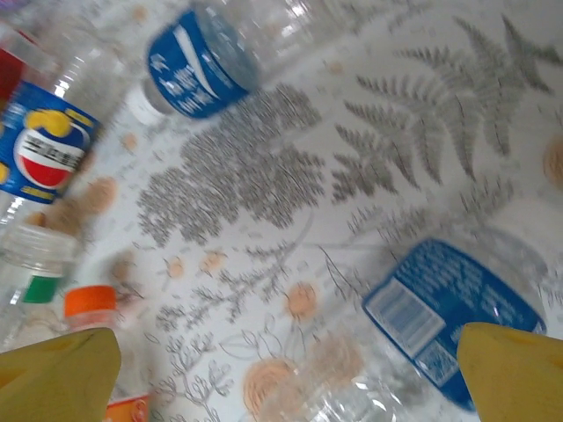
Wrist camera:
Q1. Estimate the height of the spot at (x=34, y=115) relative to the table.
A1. Roughly 5.6 cm

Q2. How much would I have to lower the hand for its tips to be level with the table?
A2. Roughly 11.6 cm

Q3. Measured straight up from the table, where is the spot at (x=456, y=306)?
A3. Roughly 5.3 cm

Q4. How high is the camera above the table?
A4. Roughly 21.2 cm

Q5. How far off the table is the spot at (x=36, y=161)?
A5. Roughly 4.4 cm

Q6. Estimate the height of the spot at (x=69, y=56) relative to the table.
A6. Roughly 0.0 cm

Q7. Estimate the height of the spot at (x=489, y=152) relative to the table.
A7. Roughly 0.0 cm

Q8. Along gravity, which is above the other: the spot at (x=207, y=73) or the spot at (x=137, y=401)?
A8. The spot at (x=207, y=73)

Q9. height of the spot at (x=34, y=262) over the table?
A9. Roughly 3.8 cm

